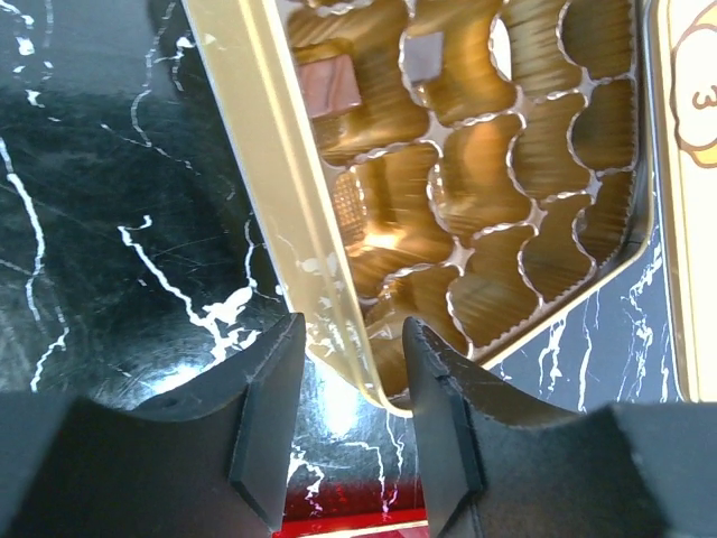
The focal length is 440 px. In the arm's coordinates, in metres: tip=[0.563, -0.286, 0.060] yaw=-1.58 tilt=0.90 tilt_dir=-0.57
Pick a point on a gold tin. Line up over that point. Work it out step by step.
Gold tin: at (472, 198)
Spot straight below the gripper: (298, 306)
Gap right in the image ≈ 0.072 m
Gap up in the image ≈ 0.047 m
Image right, in the arm's axes = (cos(yaw), sin(yaw)) = (cos(-1.58), sin(-1.58)) = (-0.009, -1.000)
Image up, in the arm's axes = (-sin(yaw), cos(yaw)) = (1.000, -0.009)
Move = gap right × image right + gap up × image up = 0.072 × (-0.009, -1.000) + 0.047 × (1.000, -0.009) = (0.046, -0.072) m
New position = tip + move = (0.563, -0.286) + (0.046, -0.072) = (0.609, -0.358) m
Length of the move = √(0.046² + (-0.072)²) = 0.085 m
Lined up to begin with (within 0.02 m)? 0.085 ≥ 0.02, so no
